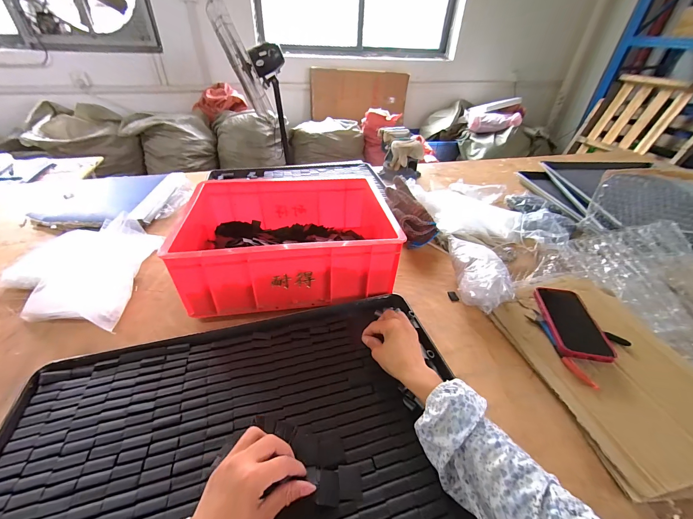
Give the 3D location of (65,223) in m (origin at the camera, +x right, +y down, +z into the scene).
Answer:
(-0.699, -0.089, 0.734)

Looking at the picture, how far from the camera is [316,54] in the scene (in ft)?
8.003

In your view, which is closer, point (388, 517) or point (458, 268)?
point (388, 517)

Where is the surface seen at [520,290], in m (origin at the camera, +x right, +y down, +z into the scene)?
(0.373, 0.066, 0.632)

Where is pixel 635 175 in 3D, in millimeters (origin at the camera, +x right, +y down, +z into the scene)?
(661, -192, 674)

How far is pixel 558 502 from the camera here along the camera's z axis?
0.269 meters

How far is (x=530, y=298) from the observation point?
23.54 inches

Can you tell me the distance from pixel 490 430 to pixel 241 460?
26.7cm

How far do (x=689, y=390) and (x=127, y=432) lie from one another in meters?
0.789

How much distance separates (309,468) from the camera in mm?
341

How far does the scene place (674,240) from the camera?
0.660 m

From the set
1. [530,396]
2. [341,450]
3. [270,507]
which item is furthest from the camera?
[530,396]

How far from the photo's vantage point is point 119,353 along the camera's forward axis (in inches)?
18.50

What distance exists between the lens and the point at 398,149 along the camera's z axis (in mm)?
1032

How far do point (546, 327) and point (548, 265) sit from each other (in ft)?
0.837

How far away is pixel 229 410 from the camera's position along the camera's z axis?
403 millimetres

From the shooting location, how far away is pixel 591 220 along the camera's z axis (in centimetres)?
76.9

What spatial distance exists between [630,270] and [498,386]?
0.445 meters

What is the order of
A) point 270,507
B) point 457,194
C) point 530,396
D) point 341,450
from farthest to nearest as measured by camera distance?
point 457,194 > point 530,396 > point 341,450 > point 270,507

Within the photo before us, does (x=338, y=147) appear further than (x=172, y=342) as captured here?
Yes

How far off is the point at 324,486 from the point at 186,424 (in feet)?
0.650

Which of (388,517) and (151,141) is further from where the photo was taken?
(151,141)

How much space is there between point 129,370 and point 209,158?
2.122 meters
